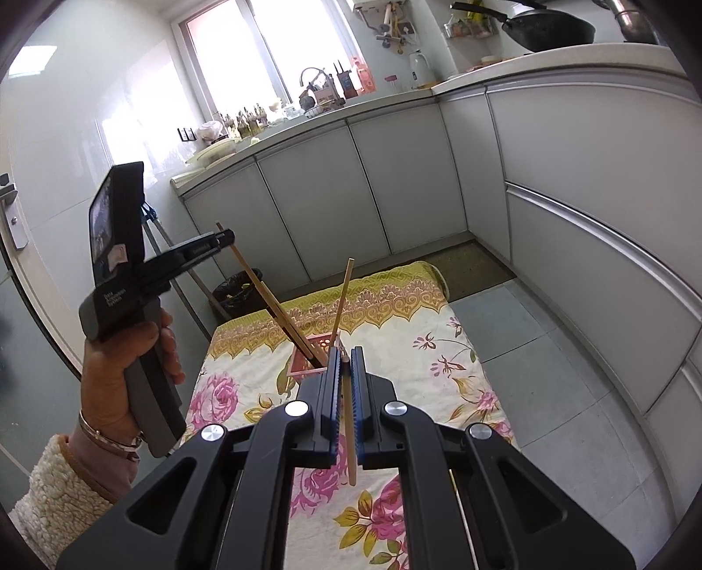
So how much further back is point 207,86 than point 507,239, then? 16.3 inches
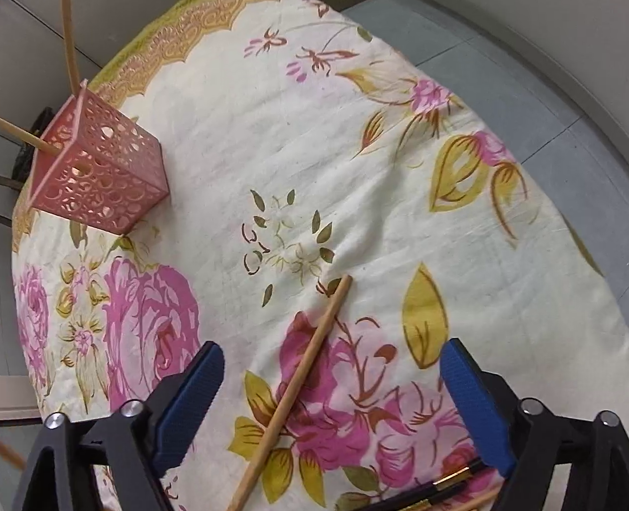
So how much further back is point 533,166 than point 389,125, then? 9.6 inches
